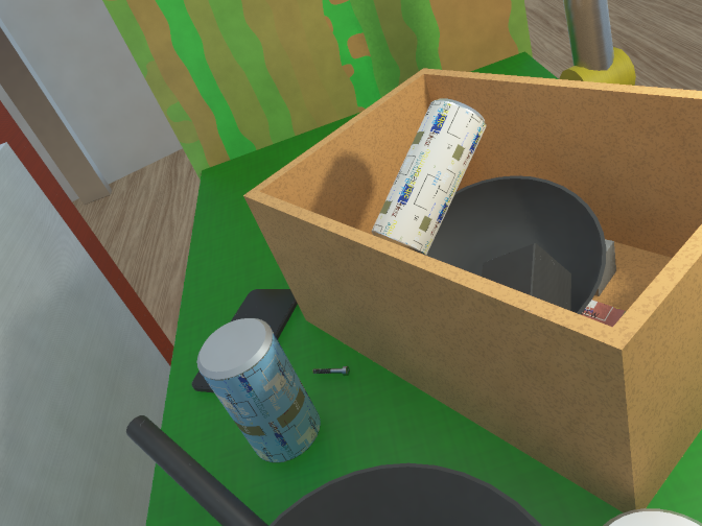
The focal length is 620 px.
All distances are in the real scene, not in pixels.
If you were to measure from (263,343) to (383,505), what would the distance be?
152 mm

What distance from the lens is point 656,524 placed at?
37.6cm

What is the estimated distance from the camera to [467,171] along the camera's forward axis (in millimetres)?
726

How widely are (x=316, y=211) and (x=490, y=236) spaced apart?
0.18 metres

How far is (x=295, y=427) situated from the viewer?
0.53 meters

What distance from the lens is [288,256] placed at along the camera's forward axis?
0.60 m

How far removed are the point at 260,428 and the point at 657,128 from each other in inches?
16.18

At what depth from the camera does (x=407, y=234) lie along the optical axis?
521mm

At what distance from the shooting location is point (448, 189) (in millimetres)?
529

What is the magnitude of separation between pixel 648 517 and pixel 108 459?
89.2cm

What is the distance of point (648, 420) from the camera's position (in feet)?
1.22

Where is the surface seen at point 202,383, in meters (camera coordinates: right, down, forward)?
(-0.157, 0.127, 0.648)

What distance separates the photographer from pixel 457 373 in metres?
0.48

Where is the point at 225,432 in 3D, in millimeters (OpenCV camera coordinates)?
(-122, 164, 595)

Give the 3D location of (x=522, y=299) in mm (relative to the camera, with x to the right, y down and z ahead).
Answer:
(102, 21, 366)

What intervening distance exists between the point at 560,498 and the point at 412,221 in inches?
9.41

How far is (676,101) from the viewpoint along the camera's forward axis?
0.48 meters
